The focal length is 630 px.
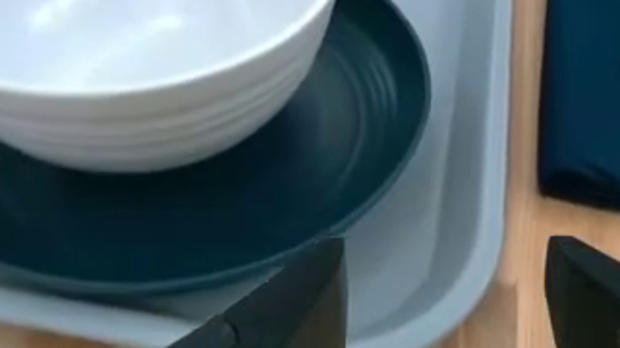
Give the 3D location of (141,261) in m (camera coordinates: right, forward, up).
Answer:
(-0.056, 0.225, -0.030)

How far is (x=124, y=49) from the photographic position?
0.909 feet

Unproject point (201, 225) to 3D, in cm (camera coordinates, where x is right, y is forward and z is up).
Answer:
(-3.8, 23.5, -1.8)

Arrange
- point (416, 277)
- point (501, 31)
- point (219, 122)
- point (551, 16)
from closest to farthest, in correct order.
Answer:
point (219, 122), point (416, 277), point (501, 31), point (551, 16)

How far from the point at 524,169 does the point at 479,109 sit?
1.29 inches

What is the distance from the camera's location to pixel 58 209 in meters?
0.238

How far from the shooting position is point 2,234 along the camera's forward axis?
21.9 centimetres

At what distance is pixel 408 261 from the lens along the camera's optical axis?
0.758ft

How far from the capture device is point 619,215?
0.247 m

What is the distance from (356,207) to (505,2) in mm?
157

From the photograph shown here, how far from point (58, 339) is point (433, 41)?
0.698 feet

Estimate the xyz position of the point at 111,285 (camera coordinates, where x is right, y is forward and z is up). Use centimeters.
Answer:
(-5.8, 19.5, -3.3)

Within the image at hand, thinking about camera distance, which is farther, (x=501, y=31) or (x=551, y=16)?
(x=551, y=16)

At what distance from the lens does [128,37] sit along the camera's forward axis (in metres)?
0.279

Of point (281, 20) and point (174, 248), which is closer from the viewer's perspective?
point (174, 248)

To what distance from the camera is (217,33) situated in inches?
10.87

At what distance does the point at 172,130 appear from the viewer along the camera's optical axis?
7.68 inches

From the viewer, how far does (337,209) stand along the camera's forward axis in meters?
0.228

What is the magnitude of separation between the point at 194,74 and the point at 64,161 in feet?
0.199

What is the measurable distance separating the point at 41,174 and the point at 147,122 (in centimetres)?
8.3

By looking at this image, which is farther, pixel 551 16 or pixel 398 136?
pixel 551 16

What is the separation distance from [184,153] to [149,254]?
0.040 metres

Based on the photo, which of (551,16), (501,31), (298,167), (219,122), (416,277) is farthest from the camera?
(551,16)
